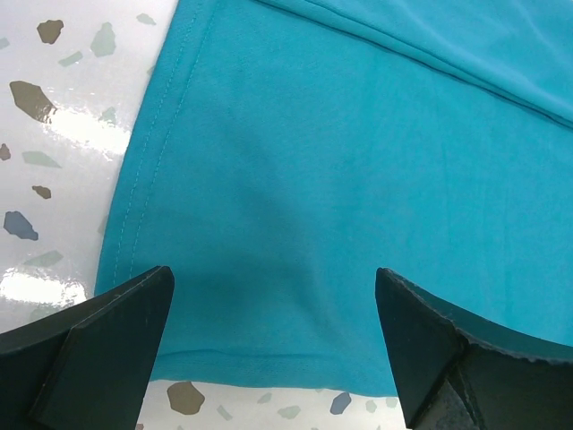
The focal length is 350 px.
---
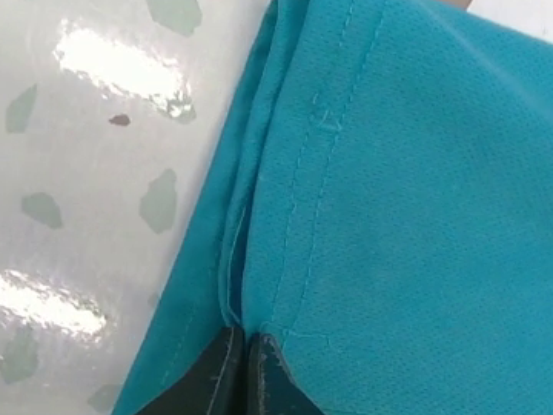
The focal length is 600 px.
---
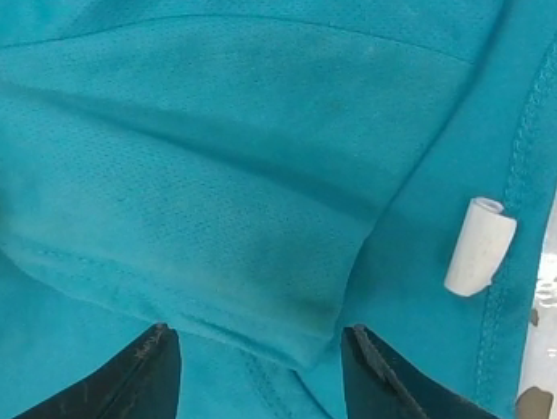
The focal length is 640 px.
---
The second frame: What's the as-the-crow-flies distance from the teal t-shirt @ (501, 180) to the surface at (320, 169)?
Approximately 50 millimeters.
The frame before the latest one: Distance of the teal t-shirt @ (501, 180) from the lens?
Estimated at 162 millimeters.
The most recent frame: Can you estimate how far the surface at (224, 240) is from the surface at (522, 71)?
Roughly 94 millimeters in a straight line.
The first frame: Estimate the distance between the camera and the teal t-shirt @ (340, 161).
211 millimeters or so.
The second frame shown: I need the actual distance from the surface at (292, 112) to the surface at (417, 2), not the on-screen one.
It comes to 42 millimeters.
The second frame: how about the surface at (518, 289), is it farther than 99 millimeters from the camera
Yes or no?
Yes.
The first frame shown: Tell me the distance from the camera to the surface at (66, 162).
It's about 160 millimeters away.
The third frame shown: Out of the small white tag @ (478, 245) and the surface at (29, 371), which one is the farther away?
Farther: the surface at (29, 371)
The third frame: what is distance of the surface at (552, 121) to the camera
172 millimeters, roughly.
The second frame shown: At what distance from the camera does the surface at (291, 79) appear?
That's 153 millimeters.
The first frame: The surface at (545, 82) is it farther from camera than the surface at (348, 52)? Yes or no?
Yes.
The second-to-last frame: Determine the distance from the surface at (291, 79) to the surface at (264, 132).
Approximately 15 millimeters.
